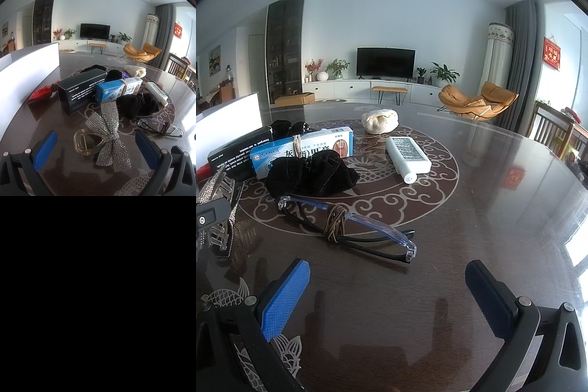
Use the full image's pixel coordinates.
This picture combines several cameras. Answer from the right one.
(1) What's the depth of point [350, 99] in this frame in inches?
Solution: From where the picture was taken, point [350, 99] is about 96.6 in away.
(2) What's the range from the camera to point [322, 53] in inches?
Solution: Relative to the camera, point [322, 53] sits at a depth of 83.8 in.
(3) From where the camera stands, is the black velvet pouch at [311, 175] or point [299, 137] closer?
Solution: Comparing the black velvet pouch at [311, 175] and point [299, 137], the smaller distance from the camera belongs to the black velvet pouch at [311, 175].
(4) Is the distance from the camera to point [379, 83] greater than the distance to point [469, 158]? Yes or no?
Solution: yes
